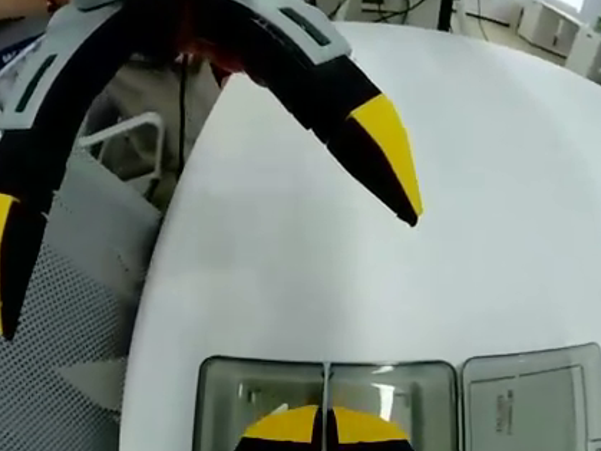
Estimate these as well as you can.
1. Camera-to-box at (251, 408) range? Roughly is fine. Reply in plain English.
The box at (251, 408) appears at a camera distance of 14 centimeters.
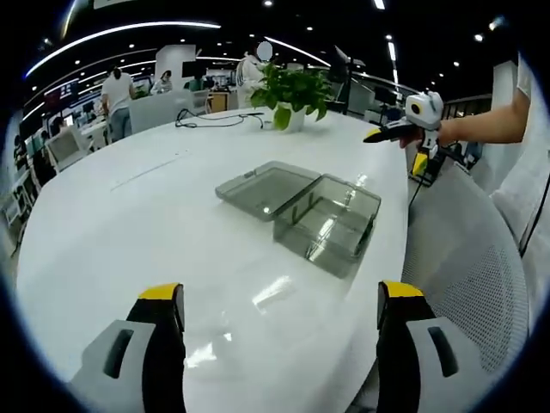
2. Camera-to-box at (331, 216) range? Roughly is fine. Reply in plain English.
The box at (331, 216) appears at a camera distance of 30 centimeters.
